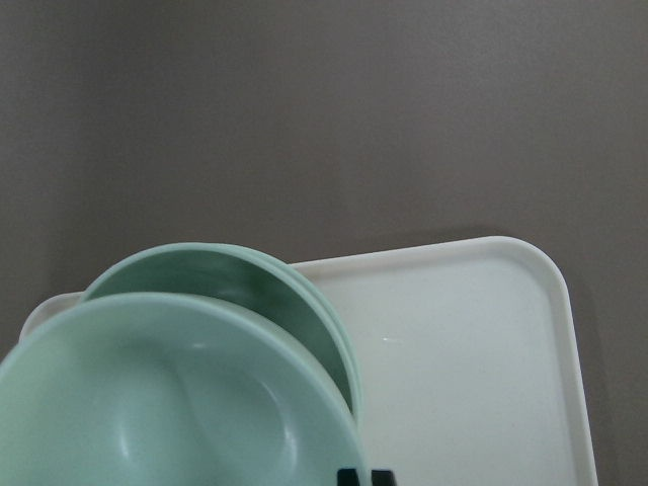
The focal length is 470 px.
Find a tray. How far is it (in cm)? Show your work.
Position in the image: (460, 326)
Edges: (362, 386), (577, 355)
Span in the image = sqrt((577 - 362)**2 + (386 - 355)**2) = 217 px
True span ~ 11.3 cm
Distance = focal length * true span / span in the image = 470 * 11.3 / 217 = 24.5 cm
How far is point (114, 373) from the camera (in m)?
0.201
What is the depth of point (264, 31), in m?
0.275
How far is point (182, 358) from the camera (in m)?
0.206
